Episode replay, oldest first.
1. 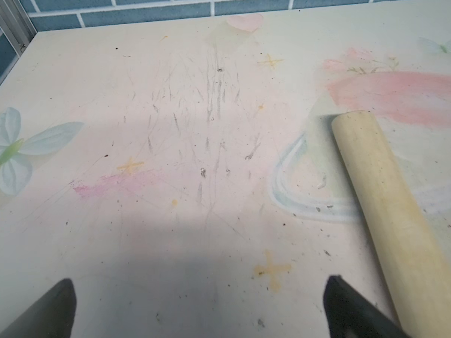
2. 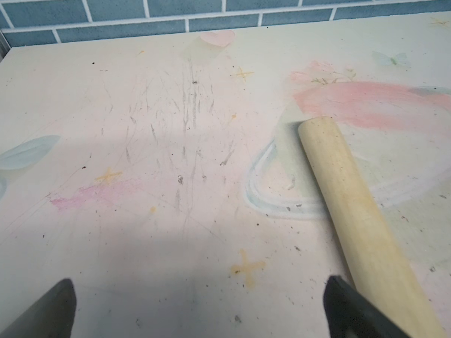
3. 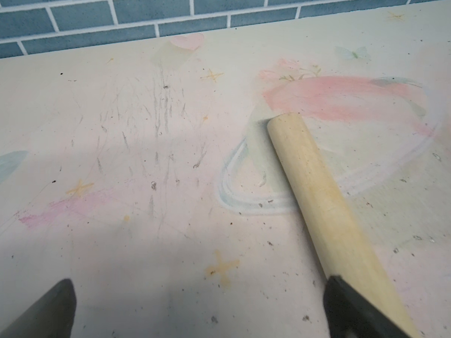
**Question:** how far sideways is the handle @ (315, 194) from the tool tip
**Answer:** Right 0.086 m.

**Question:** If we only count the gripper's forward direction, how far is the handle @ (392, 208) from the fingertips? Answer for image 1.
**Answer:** 0.061 m.

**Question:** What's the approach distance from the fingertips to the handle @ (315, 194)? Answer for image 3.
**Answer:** 0.086 m.

